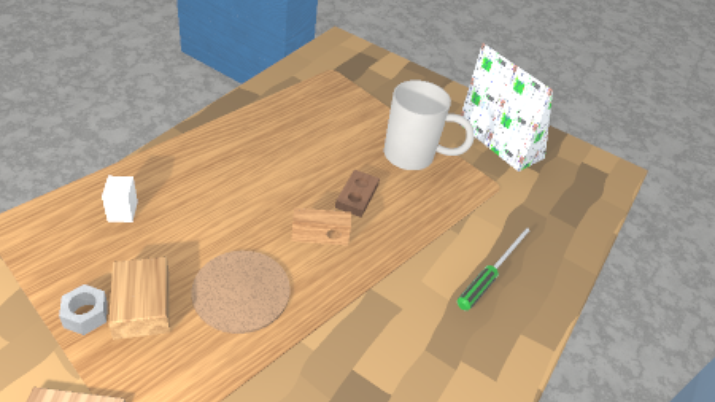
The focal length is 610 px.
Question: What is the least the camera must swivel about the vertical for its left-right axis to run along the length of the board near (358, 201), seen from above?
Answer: about 69 degrees

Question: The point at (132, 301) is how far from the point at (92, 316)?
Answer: about 38 millimetres

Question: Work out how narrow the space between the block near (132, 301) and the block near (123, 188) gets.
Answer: about 77 millimetres

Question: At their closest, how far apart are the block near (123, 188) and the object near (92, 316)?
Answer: about 99 millimetres

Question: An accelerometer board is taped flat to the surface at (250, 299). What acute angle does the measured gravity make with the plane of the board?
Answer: about 90 degrees

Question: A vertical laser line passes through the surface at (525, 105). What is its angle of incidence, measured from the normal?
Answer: about 90 degrees

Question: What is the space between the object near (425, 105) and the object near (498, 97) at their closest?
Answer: about 65 millimetres

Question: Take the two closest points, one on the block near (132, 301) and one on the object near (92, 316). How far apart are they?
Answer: about 7 millimetres

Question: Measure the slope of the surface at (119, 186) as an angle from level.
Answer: about 1 degree

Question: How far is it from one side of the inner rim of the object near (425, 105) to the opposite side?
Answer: about 69 millimetres

